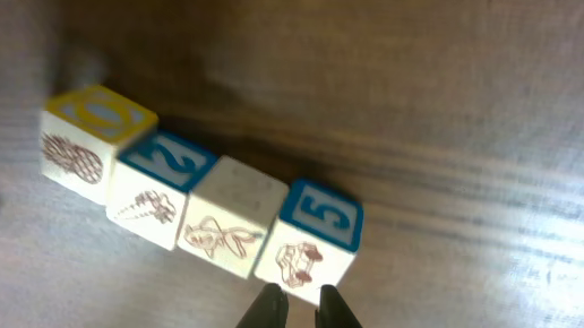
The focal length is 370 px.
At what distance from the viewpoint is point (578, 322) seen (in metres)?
0.145

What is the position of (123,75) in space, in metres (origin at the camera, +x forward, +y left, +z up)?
(0.148, 0.067, 0.036)

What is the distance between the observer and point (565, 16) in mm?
102

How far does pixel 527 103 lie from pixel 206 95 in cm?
11.2

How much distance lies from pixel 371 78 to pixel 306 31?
0.027m

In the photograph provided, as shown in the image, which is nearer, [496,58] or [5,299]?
[496,58]

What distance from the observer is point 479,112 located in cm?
11.9

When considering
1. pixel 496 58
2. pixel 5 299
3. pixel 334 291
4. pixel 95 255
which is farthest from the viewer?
pixel 5 299

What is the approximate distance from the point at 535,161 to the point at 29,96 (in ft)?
0.681

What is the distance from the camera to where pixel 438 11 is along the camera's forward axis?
4.31 inches

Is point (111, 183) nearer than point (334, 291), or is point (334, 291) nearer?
point (334, 291)

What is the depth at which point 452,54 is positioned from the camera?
0.114 meters

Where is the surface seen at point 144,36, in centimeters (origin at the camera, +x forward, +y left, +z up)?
(13.9, 5.5, 4.8)

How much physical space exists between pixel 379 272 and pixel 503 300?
5.2cm

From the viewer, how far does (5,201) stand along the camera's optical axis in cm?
20.8

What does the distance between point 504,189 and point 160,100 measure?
0.443 feet

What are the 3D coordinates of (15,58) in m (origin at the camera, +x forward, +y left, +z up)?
(0.159, 0.119, 0.046)

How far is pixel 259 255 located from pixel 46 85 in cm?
12.0

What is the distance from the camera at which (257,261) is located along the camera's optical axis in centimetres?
13.6

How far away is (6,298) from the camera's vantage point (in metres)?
0.260

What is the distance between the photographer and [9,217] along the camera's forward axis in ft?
0.703

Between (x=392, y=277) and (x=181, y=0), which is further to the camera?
(x=392, y=277)

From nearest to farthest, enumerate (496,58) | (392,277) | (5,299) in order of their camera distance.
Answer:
(496,58) < (392,277) < (5,299)
